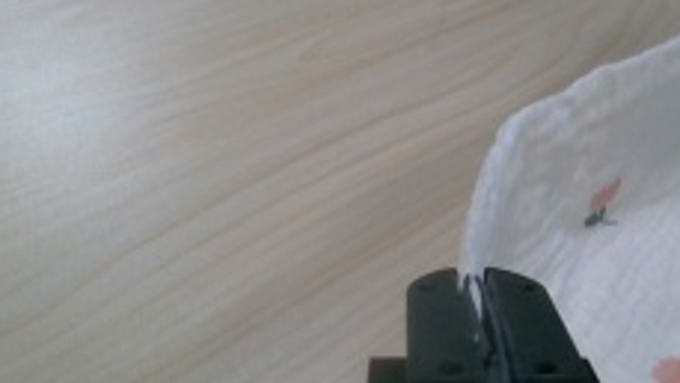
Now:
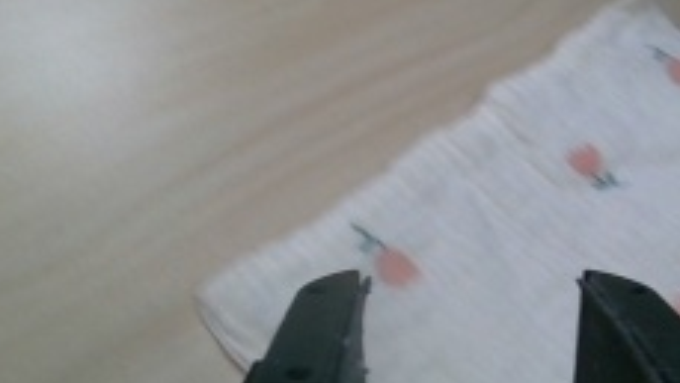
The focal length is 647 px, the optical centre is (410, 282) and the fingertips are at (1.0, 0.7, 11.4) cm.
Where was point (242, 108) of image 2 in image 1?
[212, 162]
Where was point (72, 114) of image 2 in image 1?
[36, 169]
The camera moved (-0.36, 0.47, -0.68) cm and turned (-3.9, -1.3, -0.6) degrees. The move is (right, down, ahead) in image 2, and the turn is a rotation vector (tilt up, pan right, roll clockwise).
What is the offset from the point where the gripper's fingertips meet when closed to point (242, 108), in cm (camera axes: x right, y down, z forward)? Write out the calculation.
Same point in image 1: (212, 162)
Lens distortion: small
With the camera's turn undone = (212, 162) rotated by (3.9, 1.3, 0.6) degrees = (227, 115)
Shift in x = 227 − 242 = -15 px
Pixels from centre = 227 − 410 = -183 px
Depth = (focal length × move right − pixels from centre × move ahead) ÷ shift = (647 × (-0.36) − (-183) × (-0.68)) ÷ (-15) = (-232.92 − 124.44) ÷ (-15) = -357.36 ÷ (-15) = 23.8 cm
Right of the camera = (x − centre x) × depth ÷ focal length = (242 − 410) × 23.8 ÷ 647 = -6.2 cm
Down from the camera = (y − centre y) × depth ÷ focal length = (108 − 282) × 23.8 ÷ 647 = -6.4 cm
From the fingertips = (right, down, depth) − fingertips = (-6.2, -6.4, 23.8) − (1.0, 0.7, 11.4) = (-7.2, -7.1, 12.4) cm
If I closed now, would that point be between the fingertips? no
